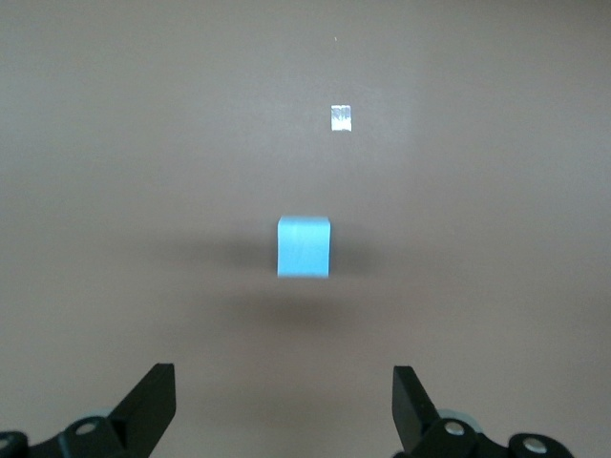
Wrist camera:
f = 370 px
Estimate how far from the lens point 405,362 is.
50.9 cm.
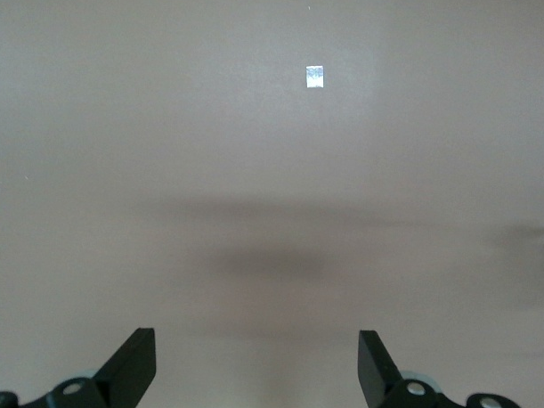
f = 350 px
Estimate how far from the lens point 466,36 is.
48.5 cm.
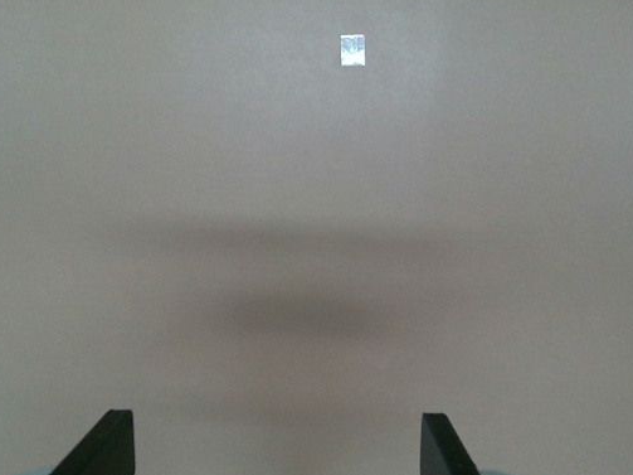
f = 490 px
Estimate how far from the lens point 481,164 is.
52.1 cm.
